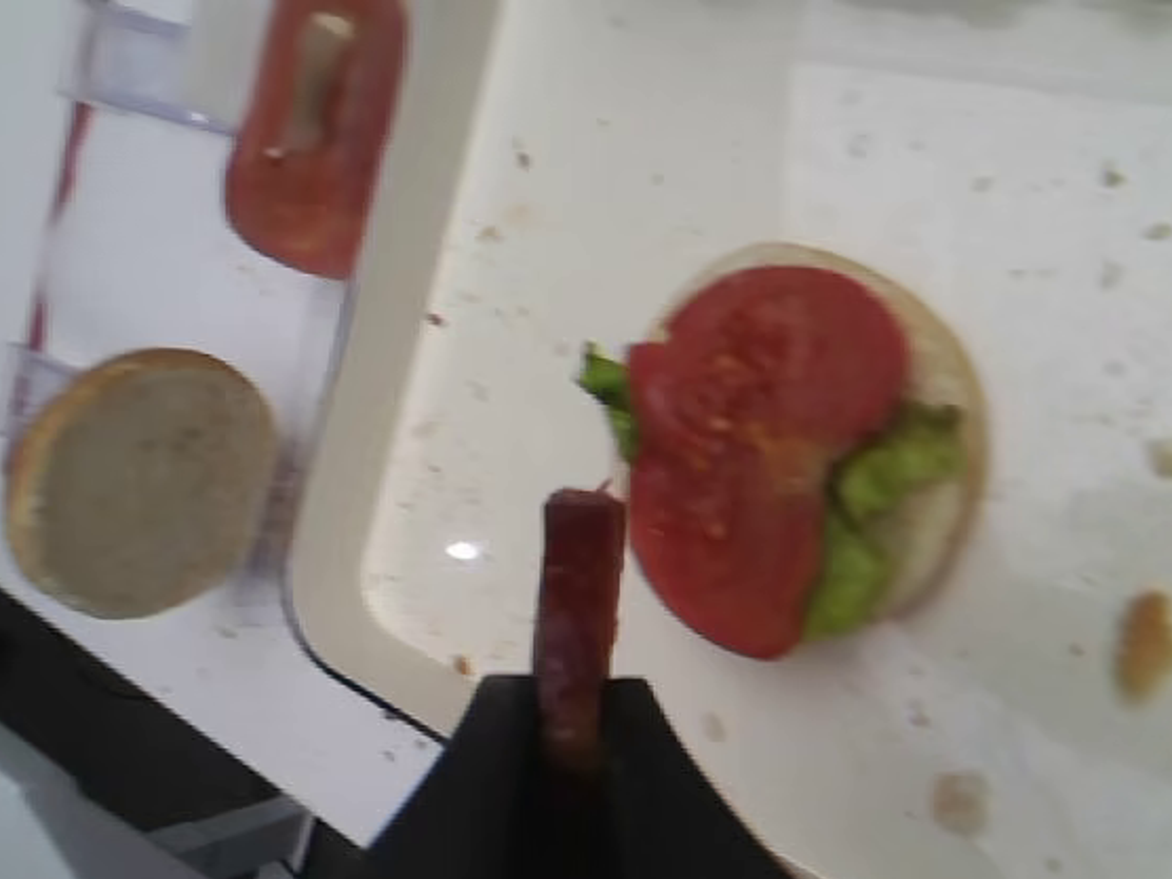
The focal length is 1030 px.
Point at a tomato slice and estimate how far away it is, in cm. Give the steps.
Location: (780, 367)
Edges: (668, 607), (810, 268)
Size in the image = √((810 − 668)² + (607 − 268)²) = 368 px
Physical size ≈ 8.3 cm
Depth = focal length × physical size ÷ size in the image = 1030 × 8.3 ÷ 368 = 23.2 cm
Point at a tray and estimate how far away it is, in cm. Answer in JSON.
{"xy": [1023, 159], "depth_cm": 22.9}
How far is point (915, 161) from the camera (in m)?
0.240
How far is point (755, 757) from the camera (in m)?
0.257
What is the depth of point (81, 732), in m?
1.480
